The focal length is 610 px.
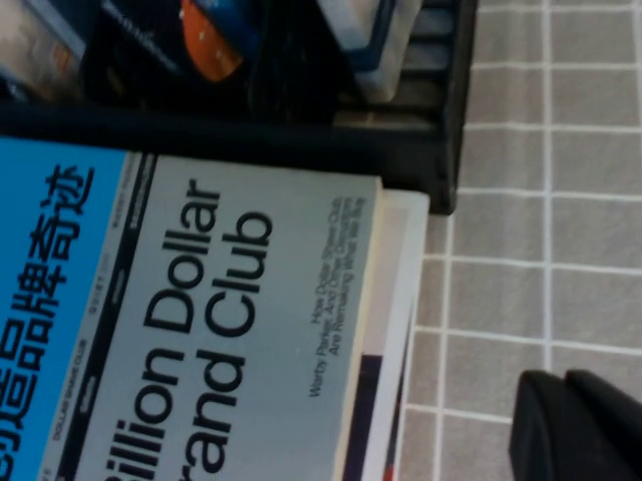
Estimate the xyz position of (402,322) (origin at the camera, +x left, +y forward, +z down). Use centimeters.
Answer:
(-3.9, 28.5, 3.2)

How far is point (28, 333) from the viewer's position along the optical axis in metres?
0.288

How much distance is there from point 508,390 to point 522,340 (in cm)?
2.7

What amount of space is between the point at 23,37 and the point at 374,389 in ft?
0.826

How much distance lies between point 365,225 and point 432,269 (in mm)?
79

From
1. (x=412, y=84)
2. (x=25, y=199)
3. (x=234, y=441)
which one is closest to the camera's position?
(x=234, y=441)

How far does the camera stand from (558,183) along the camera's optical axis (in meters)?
0.342

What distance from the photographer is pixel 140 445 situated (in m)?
0.264

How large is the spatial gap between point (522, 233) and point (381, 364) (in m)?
0.118

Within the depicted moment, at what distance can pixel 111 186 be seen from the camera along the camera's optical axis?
304 mm

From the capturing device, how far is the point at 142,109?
0.994 feet

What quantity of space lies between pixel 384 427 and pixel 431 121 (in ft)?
0.614

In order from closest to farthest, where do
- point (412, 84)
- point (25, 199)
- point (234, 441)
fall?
1. point (234, 441)
2. point (25, 199)
3. point (412, 84)

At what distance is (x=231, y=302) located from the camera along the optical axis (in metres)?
0.277

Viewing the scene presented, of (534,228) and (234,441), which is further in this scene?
(534,228)

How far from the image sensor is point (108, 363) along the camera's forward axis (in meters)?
0.278

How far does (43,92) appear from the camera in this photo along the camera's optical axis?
13.36 inches

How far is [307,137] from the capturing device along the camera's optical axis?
10.69 inches

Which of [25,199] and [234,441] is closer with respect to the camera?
[234,441]

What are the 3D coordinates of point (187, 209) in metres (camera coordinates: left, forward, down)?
(0.064, 0.295, -0.021)

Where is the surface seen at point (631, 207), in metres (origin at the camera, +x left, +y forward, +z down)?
(-0.168, 0.331, -0.025)

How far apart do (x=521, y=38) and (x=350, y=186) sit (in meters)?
0.178

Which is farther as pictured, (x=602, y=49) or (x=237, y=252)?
(x=602, y=49)
